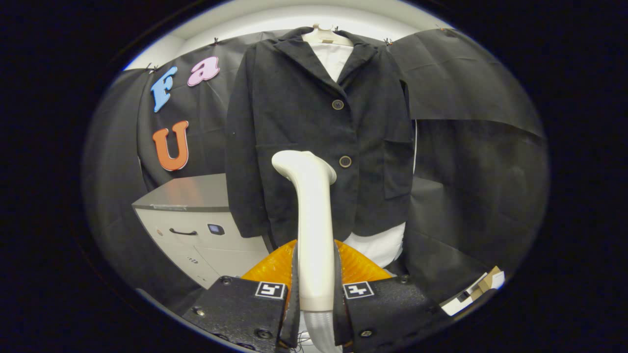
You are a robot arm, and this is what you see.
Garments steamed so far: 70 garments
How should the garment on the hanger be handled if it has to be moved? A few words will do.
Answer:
Lift it by the hanger
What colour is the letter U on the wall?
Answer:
The letter U is orange.
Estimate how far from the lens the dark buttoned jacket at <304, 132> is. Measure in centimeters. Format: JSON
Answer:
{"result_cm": 27.2}
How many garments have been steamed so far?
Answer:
So far, 70 garments have been steamed.
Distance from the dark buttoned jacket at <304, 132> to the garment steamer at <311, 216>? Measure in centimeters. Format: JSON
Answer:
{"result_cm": 19.6}
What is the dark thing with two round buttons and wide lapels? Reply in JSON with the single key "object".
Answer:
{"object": "jacket"}
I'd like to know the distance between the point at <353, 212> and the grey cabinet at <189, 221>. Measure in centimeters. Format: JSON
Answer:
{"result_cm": 42.6}
